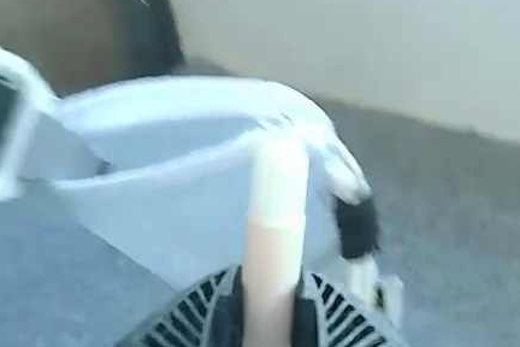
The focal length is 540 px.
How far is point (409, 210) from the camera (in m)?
0.456
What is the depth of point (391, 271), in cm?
39.7
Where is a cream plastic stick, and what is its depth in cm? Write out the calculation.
Position in the image: (276, 201)
Edge pixels: (244, 300), (292, 305)
Size in the image = sqrt((292 - 244)^2 + (305 - 300)^2) = 48 px
Real size ≈ 1.1 cm
Depth = focal length * real size / size in the image = 540 * 1.1 / 48 = 12.4 cm
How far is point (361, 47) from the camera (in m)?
0.589
